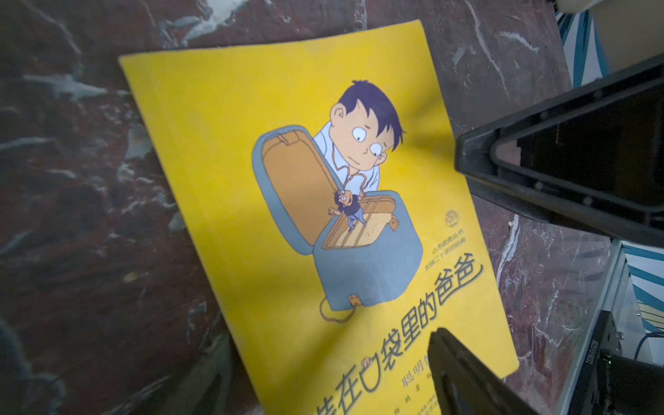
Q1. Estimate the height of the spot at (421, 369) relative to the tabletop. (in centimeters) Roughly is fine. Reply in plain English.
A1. It's 2 cm up.

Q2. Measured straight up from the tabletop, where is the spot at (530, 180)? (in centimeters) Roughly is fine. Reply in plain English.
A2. It's 7 cm up.

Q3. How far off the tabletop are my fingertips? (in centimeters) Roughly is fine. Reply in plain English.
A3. I'd estimate 3 cm.

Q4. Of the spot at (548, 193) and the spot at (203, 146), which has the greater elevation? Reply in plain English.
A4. The spot at (548, 193) is higher.

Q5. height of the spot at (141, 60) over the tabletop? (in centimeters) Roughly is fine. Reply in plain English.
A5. It's 0 cm up.

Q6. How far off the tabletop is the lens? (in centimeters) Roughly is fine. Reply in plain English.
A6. The camera is at 11 cm.

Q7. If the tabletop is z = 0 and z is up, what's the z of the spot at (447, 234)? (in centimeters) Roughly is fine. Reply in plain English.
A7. Its height is 2 cm.

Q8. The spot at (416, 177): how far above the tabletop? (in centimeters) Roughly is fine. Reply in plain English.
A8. It's 2 cm up.

